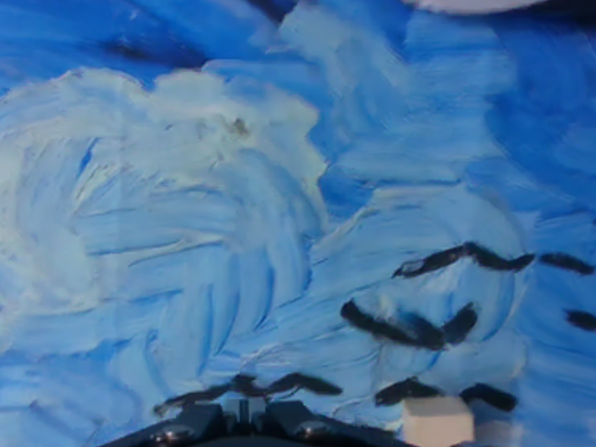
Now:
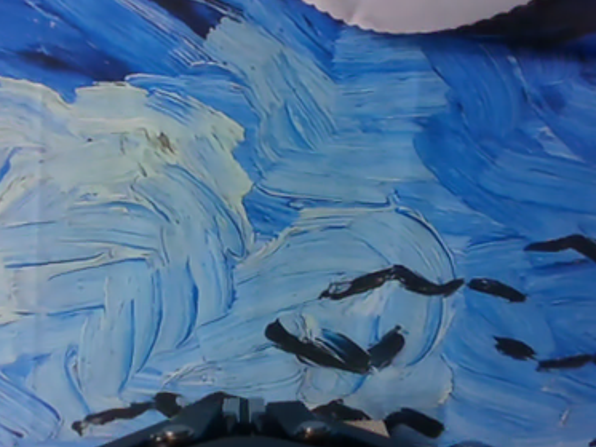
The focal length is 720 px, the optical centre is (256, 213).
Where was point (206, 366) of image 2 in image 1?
[284, 347]
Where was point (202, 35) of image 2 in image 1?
[277, 22]
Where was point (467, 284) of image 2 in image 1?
[538, 259]
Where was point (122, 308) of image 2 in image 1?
[200, 292]
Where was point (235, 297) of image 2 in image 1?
[311, 278]
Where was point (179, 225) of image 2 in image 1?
[255, 209]
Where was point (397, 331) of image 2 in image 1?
[470, 307]
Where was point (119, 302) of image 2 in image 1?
[197, 286]
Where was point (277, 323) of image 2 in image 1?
[351, 302]
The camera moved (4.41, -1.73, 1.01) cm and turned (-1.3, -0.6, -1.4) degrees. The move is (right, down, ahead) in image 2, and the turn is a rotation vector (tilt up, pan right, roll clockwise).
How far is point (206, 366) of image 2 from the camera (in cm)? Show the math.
In image 1: (284, 347)
Lens distortion: small
Corrected for the turn = (284, 347) rotated by (1.3, 0.6, 1.4) degrees = (288, 331)
Shift in x = 288 - 206 = 82 px
Pixels from centre = 288 - 256 = 32 px
Depth = (focal length * move right - pixels from centre * move ahead) / shift = (720 * 4.41 - 32 * 1.01) / 82 = (3175.2 - 32.32) / 82 = 3142.88 / 82 = 38.3 cm
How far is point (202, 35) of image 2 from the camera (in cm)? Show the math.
In image 1: (277, 22)
Lens distortion: small
Corrected for the turn = (277, 22) rotated by (1.3, 0.6, 1.4) degrees = (290, 5)
Shift in x = 290 - 202 = 88 px
Pixels from centre = 290 - 256 = 34 px
Depth = (focal length * move right - pixels from centre * move ahead) / shift = (720 * 4.41 - 34 * 1.01) / 88 = (3175.2 - 34.34) / 88 = 3140.86 / 88 = 35.7 cm
